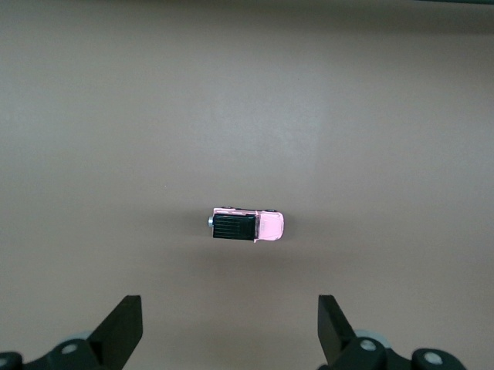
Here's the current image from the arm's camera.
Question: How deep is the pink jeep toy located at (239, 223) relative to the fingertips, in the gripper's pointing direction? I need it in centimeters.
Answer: 33.8 centimeters

